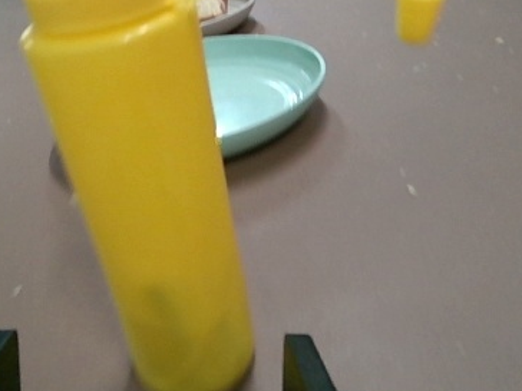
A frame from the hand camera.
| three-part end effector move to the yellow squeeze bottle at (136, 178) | left 3 millimeters, then up 55 millimeters, then back 14 millimeters |
